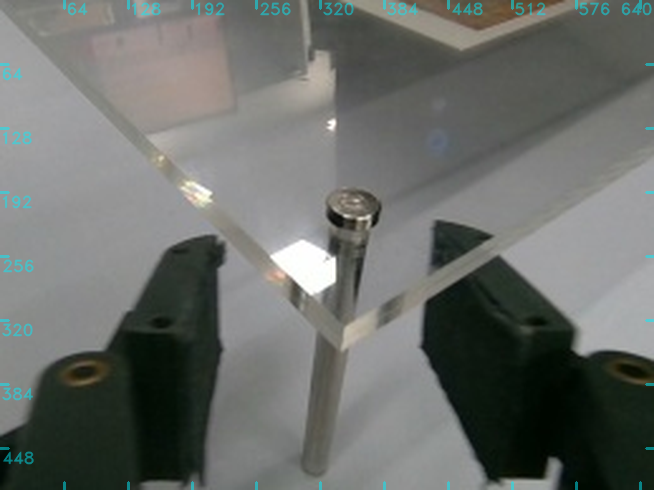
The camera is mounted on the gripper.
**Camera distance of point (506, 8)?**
approximately 16.2 cm

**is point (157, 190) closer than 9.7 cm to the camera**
nope

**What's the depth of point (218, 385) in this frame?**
approximately 12.5 cm

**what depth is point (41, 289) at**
approximately 12.7 cm

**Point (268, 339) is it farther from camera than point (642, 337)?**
nope

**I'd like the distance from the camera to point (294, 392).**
approximately 12.8 cm

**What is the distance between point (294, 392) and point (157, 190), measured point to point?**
approximately 7.0 cm

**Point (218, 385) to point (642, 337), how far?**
approximately 12.2 cm

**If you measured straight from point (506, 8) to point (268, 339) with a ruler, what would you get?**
approximately 11.5 cm

